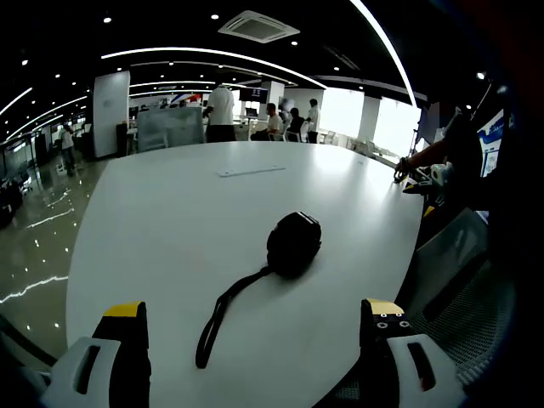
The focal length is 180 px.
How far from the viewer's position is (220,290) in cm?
23.2

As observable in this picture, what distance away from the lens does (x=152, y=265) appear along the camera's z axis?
0.243 meters

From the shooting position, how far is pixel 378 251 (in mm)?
337

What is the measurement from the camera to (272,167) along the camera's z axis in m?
0.718

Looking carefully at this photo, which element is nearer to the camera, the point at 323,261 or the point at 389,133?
the point at 323,261

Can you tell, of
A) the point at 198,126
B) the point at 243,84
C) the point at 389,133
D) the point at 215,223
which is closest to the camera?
the point at 215,223

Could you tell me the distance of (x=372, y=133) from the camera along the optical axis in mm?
4450

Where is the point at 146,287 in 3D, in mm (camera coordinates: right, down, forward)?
(-168, 104, 207)

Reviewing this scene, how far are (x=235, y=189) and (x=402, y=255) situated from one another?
0.475 m

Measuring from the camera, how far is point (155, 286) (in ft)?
0.700

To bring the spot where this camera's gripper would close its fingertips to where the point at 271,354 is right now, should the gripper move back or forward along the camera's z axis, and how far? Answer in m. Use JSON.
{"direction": "forward", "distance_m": 0.047}

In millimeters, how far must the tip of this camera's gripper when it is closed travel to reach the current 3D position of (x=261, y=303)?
122

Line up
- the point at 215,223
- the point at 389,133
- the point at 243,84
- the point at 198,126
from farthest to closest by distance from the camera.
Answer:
1. the point at 243,84
2. the point at 389,133
3. the point at 198,126
4. the point at 215,223

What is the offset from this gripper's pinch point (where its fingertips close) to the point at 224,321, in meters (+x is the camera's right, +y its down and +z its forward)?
(-0.050, 0.073, 0.077)

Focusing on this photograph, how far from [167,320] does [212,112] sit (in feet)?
9.826

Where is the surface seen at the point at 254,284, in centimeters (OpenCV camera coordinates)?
(-1.2, 10.0, 24.8)

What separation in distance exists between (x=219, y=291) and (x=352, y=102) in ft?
21.491

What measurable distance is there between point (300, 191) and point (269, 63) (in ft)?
17.895

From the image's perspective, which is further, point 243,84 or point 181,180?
point 243,84

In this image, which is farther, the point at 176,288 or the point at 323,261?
the point at 323,261

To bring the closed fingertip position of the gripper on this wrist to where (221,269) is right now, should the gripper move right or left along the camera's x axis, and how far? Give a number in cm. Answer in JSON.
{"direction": "left", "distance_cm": 6.6}

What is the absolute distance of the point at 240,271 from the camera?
0.266 meters

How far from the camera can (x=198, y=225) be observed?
346 millimetres

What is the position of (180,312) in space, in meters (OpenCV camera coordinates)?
(-0.105, 0.124, 0.190)

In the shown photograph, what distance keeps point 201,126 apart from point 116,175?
75.7 centimetres

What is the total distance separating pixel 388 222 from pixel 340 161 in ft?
2.289

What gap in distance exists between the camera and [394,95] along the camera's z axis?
3.440m
